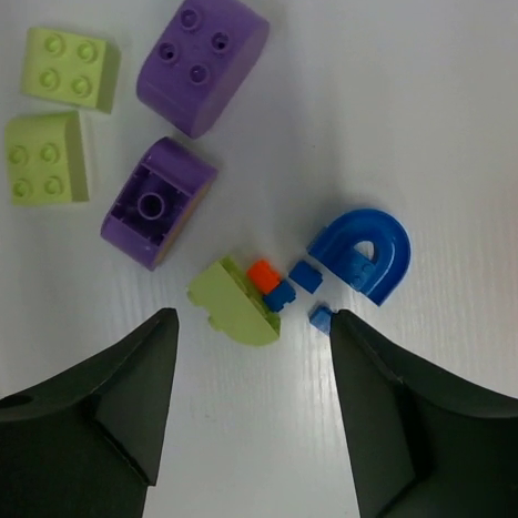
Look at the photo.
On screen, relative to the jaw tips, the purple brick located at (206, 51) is higher.
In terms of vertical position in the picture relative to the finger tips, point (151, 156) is further up.
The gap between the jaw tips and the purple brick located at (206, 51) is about 0.115 metres.
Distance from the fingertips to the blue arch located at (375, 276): 0.093 metres.
